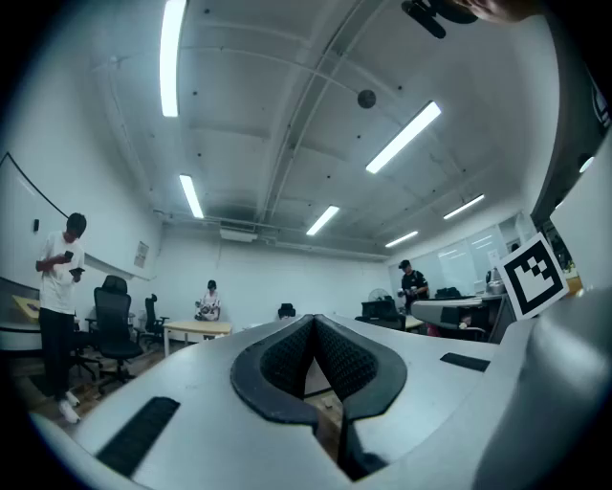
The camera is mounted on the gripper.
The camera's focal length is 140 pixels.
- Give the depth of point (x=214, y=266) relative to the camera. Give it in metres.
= 3.462
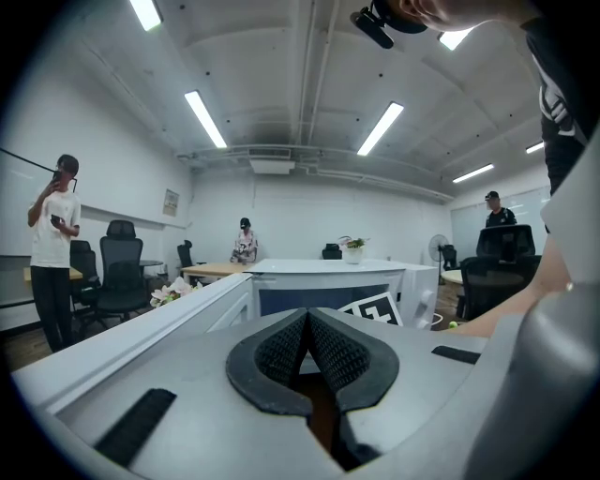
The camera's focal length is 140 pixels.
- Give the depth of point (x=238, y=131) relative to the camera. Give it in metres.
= 2.418
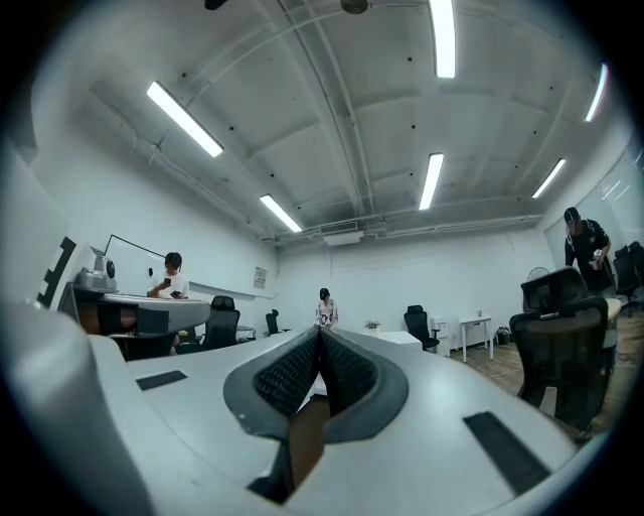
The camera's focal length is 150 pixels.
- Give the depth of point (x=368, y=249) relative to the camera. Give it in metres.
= 3.811
